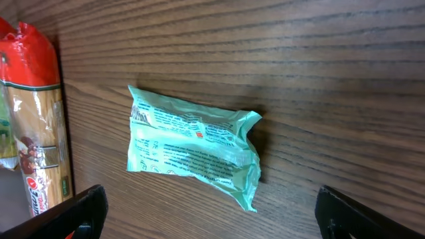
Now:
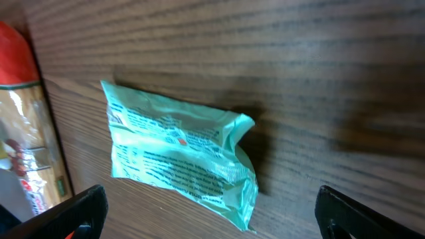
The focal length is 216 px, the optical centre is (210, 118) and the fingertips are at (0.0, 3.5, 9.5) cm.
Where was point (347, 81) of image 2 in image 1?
[327, 90]
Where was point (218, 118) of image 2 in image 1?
[230, 116]
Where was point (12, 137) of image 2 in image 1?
[28, 135]
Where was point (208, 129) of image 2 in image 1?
[224, 123]
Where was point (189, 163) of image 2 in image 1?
[204, 153]
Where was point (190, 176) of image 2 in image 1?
[204, 163]
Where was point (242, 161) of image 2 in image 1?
[250, 148]
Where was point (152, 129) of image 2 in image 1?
[175, 124]
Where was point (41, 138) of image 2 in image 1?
[54, 137]
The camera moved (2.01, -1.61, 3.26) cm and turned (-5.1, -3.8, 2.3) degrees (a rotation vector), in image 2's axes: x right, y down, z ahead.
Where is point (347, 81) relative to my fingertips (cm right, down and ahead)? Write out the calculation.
Same point in image 1: (327, 90)
Lens distortion: small
Corrected for the turn = (327, 90) rotated by (5.1, 3.8, -2.3) degrees = (347, 63)
Shift in y = 63 − 81 = -18 px
Pixels from centre = 63 − 118 = -55 px
Depth = (focal length × move down − pixels from centre × move ahead) / shift = (216 × (-1.61) − (-55) × 3.26) / (-18) = (-347.76 − (-179.3)) / (-18) = -168.46 / (-18) = 9.4 cm
Right of the camera = (x − centre x) × depth / focal length = (347 − 210) × 9.4 / 216 = 6.0 cm
Down from the camera = (y − centre y) × depth / focal length = (81 − 118) × 9.4 / 216 = -1.6 cm
From the fingertips = (right, down, depth) − fingertips = (6.0, -1.6, 9.4) − (0.0, 3.5, 9.5) = (6.0, -5.1, -0.1) cm
Would the fingertips close on that exact spot? no
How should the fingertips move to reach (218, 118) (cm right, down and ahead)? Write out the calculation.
Same point in image 1: (230, 116)
Lens distortion: small
Corrected for the turn = (230, 116) rotated by (5.1, 3.8, -2.3) degrees = (244, 96)
Shift in x = 244 − 218 = 26 px
Pixels from centre = 244 − 210 = 34 px
Depth = (focal length × move right − pixels from centre × move ahead) / shift = (216 × 2.01 − 34 × 3.26) / 26 = (434.16 − 110.84) / 26 = 323.32 / 26 = 12.4 cm
Right of the camera = (x − centre x) × depth / focal length = (218 − 210) × 12.4 / 216 = 0.5 cm
Down from the camera = (y − centre y) × depth / focal length = (118 − 118) × 12.4 / 216 = 0.0 cm
From the fingertips = (right, down, depth) − fingertips = (0.5, 0.0, 12.4) − (0.0, 3.5, 9.5) = (0.5, -3.5, 2.9) cm
Would the fingertips close on that exact spot? no
